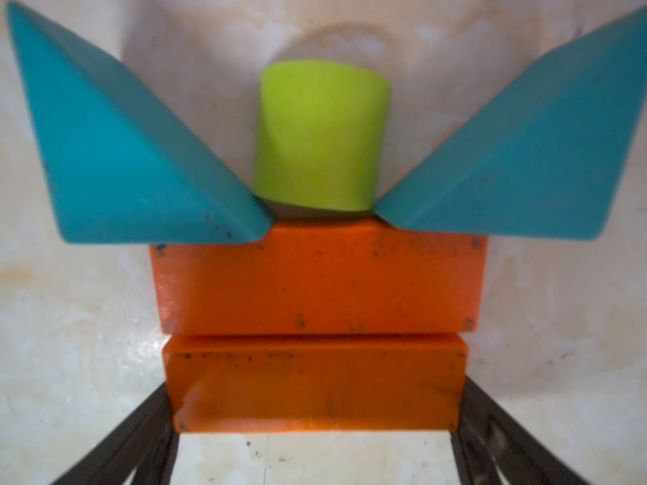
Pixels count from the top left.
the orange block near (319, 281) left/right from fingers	0.4 cm right
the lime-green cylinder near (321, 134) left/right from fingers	0.3 cm right
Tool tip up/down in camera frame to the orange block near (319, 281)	up
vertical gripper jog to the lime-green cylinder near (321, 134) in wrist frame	8.0 cm up
